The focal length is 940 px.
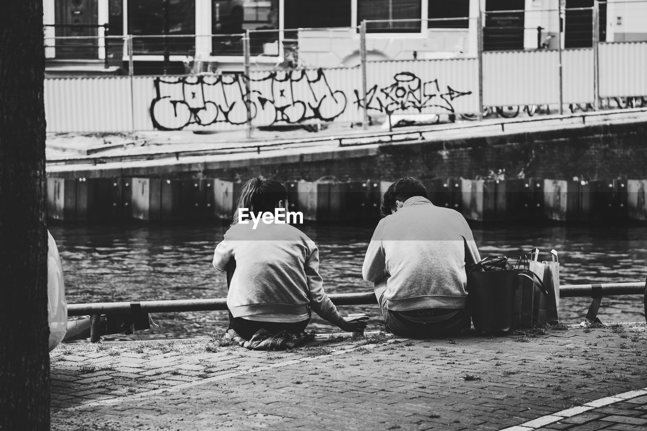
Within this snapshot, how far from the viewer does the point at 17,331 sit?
153 inches

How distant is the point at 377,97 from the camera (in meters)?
23.1

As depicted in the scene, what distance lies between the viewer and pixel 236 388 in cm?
551

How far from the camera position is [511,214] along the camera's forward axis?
2099 centimetres

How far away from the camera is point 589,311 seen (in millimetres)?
7672

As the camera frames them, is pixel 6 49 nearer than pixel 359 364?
Yes

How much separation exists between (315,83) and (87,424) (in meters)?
18.9

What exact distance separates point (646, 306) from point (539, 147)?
16884mm

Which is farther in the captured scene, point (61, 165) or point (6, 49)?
point (61, 165)

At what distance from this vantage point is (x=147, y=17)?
27258mm

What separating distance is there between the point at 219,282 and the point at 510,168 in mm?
8874

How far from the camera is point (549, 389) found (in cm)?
539

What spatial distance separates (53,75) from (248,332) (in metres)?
19.5

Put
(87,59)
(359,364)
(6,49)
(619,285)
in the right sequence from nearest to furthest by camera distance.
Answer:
(6,49)
(359,364)
(619,285)
(87,59)

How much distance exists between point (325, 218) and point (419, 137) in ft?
9.08

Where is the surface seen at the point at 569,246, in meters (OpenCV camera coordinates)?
(4.72, 0.60, 18.12)

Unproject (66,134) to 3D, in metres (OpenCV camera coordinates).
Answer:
(-6.42, -2.03, 23.58)

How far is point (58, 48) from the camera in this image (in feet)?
83.5

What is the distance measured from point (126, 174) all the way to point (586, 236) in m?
10.0

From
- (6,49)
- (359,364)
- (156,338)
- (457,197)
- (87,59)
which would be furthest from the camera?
(87,59)

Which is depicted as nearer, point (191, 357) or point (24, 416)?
point (24, 416)

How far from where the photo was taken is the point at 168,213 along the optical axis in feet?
69.8

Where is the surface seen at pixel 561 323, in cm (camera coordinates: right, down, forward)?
(192, 87, 763)
